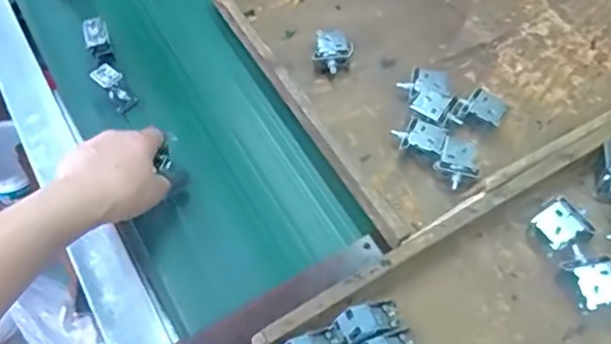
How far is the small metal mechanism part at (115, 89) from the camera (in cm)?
62.7
